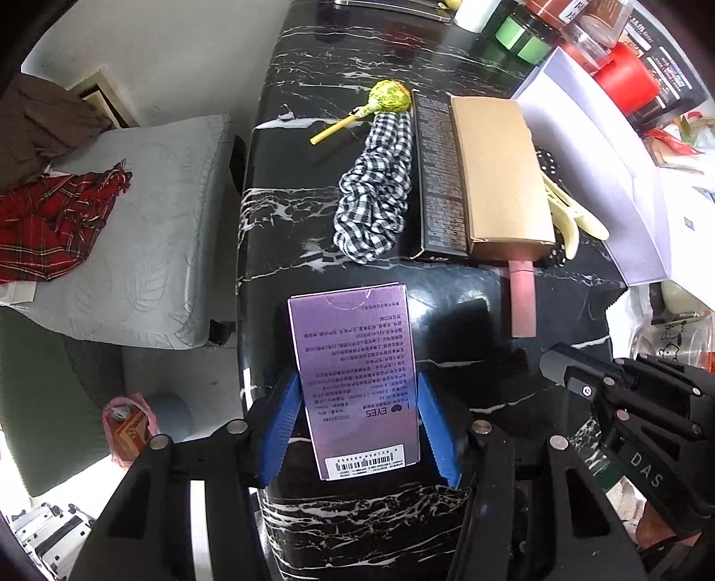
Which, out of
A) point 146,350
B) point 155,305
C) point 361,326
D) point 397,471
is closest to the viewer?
point 361,326

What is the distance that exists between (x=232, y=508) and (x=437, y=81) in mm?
277

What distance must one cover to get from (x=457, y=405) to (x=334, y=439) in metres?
0.055

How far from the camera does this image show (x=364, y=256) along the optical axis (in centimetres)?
12.9

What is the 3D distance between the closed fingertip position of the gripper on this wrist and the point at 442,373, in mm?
48

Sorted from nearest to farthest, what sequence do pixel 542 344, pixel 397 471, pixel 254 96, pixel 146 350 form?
1. pixel 397 471
2. pixel 542 344
3. pixel 254 96
4. pixel 146 350

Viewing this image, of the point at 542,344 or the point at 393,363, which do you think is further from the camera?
the point at 542,344

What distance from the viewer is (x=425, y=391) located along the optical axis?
102 mm

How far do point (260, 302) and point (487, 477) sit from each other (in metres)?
0.121

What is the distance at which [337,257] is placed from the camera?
138 millimetres

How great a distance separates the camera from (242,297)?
13.3 centimetres

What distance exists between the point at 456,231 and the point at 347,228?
0.056 meters

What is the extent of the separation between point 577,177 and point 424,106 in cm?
14.4

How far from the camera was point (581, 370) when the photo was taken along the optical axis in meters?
0.106

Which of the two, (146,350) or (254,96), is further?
(146,350)

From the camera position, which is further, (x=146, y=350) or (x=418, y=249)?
(x=146, y=350)

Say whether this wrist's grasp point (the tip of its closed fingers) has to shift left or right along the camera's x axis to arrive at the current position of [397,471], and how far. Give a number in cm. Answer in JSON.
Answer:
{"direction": "right", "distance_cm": 2.4}

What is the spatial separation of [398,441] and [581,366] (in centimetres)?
10.5

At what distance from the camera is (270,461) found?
70mm

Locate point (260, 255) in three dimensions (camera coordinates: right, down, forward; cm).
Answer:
(-4.9, -2.4, 13.3)

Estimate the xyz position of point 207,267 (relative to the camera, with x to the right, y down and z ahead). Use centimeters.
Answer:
(-25.9, -6.1, 42.4)

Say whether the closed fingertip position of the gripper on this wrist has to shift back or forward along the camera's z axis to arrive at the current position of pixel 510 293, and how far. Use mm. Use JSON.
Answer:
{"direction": "forward", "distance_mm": 23}

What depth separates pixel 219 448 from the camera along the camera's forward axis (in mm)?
65

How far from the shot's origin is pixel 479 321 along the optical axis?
5.82 inches

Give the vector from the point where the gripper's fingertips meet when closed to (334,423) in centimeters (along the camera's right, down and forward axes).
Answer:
(-0.9, 1.7, -2.2)

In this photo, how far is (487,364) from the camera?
5.76 inches

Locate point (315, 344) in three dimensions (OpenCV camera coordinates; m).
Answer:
(-0.016, 0.017, 0.109)
